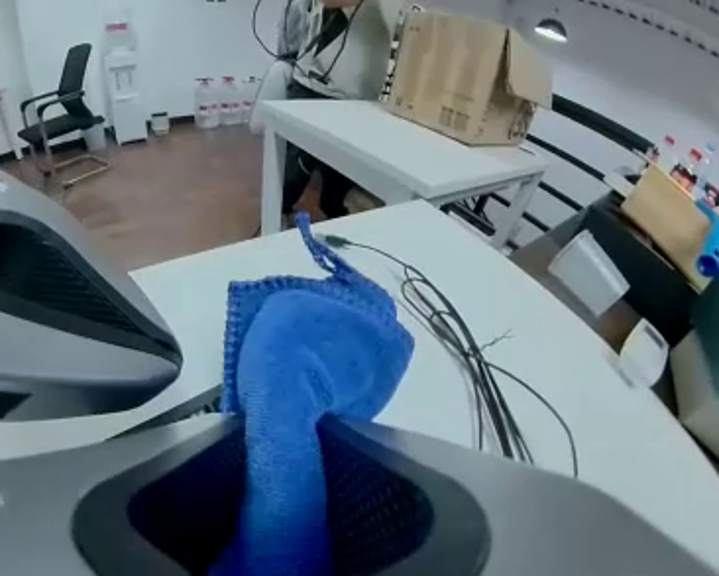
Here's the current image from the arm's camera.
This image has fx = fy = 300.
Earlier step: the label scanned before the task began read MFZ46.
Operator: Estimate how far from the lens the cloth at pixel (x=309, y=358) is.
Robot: approx. 10.4 centimeters
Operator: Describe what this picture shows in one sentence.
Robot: A gripper holds a blue cloth over a white table with cables on it, in a room with a cardboard box on another table, a chair and a person in the background.
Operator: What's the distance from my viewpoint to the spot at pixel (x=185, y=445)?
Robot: approx. 6.5 centimeters
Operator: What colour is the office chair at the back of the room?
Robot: Black
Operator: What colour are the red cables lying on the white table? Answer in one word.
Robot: Black
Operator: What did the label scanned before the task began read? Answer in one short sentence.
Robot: The label read MFZ46.
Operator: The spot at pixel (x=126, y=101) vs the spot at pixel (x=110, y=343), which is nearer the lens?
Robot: the spot at pixel (x=110, y=343)
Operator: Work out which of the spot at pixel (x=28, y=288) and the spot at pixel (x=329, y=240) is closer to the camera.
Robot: the spot at pixel (x=28, y=288)
